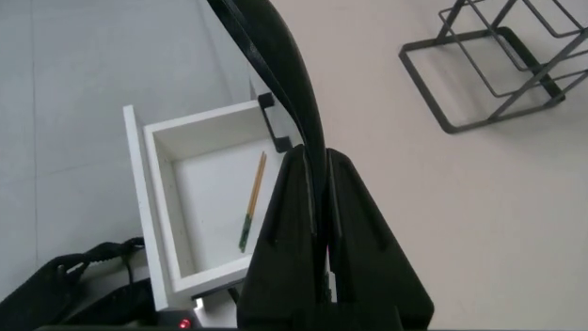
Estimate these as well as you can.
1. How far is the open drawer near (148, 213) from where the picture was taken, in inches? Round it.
I'd estimate 20 in.
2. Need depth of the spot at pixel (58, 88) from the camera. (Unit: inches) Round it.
Depth: 48 in.
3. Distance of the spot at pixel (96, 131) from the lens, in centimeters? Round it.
Somewhere near 115 cm.
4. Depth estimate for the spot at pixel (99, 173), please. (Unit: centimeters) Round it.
Estimated at 109 cm.
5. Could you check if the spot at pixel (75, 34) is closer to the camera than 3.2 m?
Yes.
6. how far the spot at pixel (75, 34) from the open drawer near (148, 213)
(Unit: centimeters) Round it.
Looks like 129 cm.
